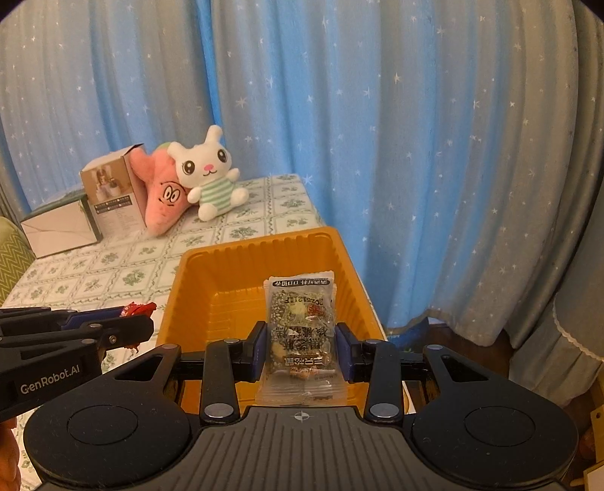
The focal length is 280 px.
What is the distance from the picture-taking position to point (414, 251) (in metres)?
0.861

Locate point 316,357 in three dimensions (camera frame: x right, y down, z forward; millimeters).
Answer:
(8, 45, 128)

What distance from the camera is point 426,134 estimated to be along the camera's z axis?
0.631 m

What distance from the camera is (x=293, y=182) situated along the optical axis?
688mm

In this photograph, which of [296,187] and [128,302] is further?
[296,187]

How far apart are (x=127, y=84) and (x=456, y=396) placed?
3.183 feet

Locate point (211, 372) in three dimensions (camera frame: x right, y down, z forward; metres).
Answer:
(-0.025, 0.032, 0.074)

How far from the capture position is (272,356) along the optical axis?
0.130 m

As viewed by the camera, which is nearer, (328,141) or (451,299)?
(328,141)

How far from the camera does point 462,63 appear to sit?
1.679ft

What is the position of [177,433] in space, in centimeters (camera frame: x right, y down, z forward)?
(-2.5, 3.5, 4.6)

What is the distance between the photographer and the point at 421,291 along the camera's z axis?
1.026 m

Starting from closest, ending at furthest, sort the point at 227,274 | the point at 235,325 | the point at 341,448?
the point at 341,448
the point at 235,325
the point at 227,274

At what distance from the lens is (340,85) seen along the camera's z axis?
24.35 inches

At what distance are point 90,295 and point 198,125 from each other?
0.492 meters

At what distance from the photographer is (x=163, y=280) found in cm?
41.8

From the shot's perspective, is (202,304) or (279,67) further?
(279,67)

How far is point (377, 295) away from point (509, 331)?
2.233 ft

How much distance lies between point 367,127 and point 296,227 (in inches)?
15.64

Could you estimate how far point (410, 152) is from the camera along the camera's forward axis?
66.6cm

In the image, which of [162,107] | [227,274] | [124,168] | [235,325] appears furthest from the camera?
[162,107]

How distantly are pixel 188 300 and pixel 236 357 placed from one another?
24.8 cm

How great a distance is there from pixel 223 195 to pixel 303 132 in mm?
314
